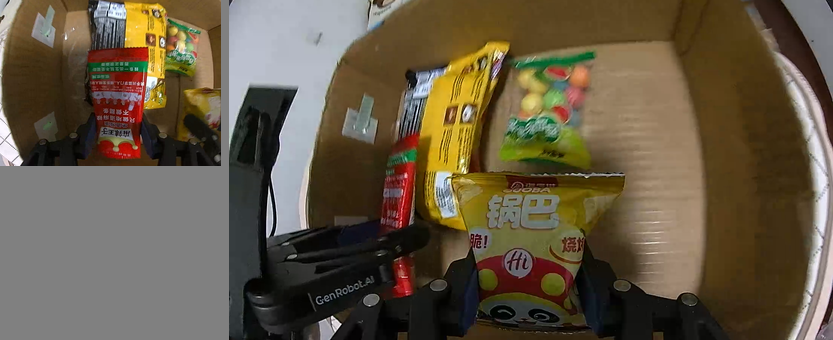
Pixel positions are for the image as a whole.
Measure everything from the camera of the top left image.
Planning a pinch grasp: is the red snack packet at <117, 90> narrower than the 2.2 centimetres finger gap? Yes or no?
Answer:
No.
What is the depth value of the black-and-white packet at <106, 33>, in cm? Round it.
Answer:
About 12 centimetres.
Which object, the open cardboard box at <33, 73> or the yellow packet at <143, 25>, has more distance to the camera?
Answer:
The yellow packet.
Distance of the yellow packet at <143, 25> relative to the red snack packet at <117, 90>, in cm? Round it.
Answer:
About 9 centimetres.
